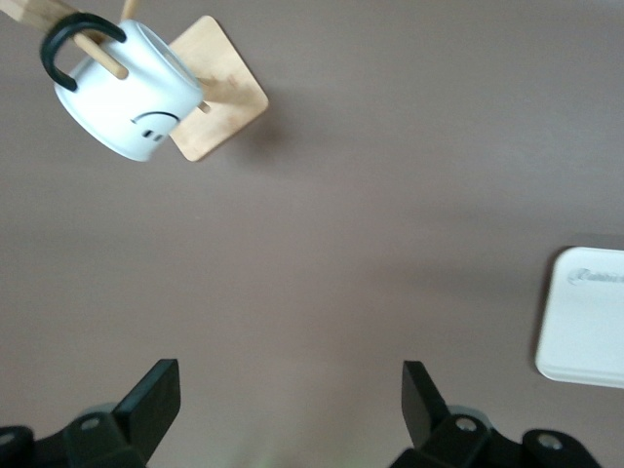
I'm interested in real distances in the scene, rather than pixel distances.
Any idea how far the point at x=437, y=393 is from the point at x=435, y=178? Best guess: 0.494 m.
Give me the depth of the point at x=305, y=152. Roughly 0.588 m.
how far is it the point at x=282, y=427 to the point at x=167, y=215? About 0.426 m apart.
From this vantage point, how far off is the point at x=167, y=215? About 0.628 m.
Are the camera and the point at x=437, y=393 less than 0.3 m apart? yes
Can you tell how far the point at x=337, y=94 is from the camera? It's about 0.567 m away.
